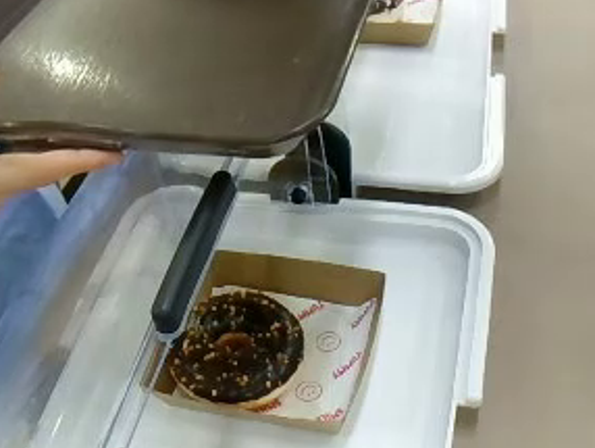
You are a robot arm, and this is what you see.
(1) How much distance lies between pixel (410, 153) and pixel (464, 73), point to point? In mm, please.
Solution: 177 mm
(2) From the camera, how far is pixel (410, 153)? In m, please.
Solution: 0.709 m
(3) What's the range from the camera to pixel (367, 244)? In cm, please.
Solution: 60.7 cm
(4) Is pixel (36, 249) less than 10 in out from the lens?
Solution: Nope
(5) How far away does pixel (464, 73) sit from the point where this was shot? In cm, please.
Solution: 82.8 cm
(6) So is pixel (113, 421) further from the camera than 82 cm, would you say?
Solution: Nope
